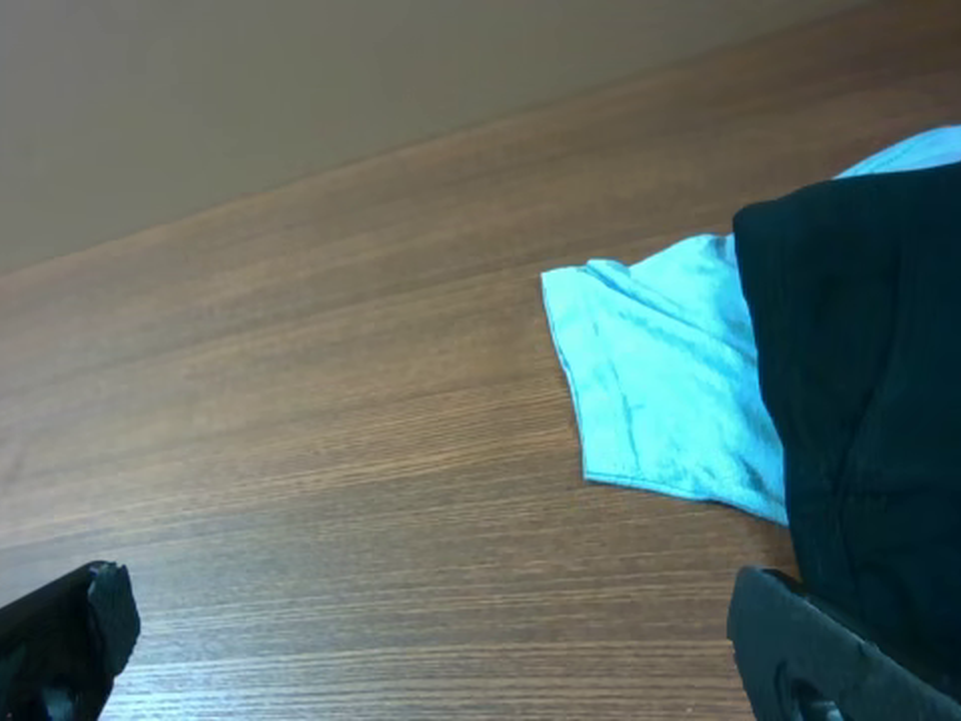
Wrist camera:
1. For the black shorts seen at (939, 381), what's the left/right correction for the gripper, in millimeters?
Right: 176 millimeters.
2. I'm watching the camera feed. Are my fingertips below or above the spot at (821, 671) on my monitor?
Above.
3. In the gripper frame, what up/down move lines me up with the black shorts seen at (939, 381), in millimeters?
Down: 29 millimeters.
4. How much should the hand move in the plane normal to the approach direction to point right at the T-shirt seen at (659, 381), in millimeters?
Right: 103 millimeters, then down: 62 millimeters.
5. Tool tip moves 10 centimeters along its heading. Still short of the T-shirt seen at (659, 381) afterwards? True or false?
True.
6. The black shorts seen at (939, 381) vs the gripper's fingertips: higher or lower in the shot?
Higher.
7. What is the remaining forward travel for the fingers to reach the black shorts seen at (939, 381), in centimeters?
13.0 centimeters.
